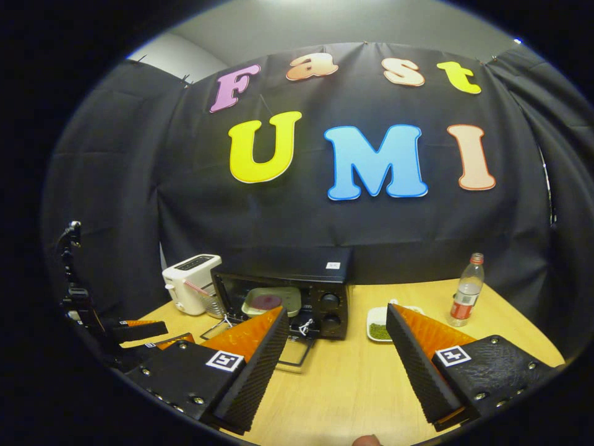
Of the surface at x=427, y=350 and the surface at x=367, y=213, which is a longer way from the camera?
surface at x=367, y=213
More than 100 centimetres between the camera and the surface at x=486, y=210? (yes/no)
No.
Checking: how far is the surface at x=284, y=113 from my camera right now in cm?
64.1
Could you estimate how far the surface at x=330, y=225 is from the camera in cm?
64.1
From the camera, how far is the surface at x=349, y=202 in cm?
61.0
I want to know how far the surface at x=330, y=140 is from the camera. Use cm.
60.2
